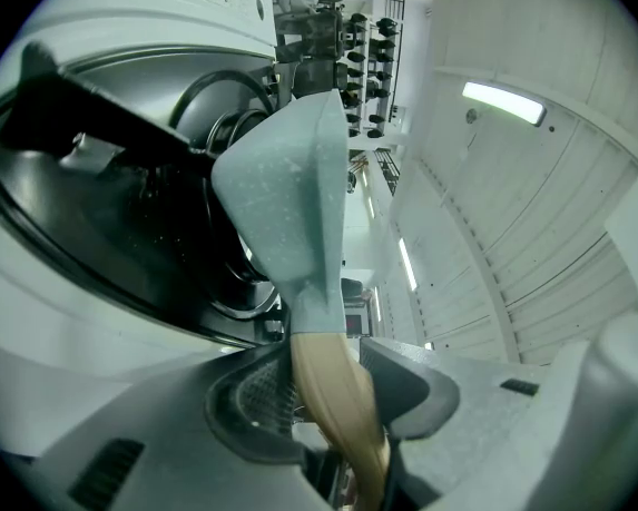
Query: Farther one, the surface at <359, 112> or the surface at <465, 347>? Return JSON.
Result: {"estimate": "surface at <359, 112>"}
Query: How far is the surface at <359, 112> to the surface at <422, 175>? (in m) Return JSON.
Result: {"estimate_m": 1.60}
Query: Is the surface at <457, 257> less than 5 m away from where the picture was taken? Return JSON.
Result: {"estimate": true}
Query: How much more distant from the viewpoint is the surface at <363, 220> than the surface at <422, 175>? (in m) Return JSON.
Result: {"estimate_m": 1.91}
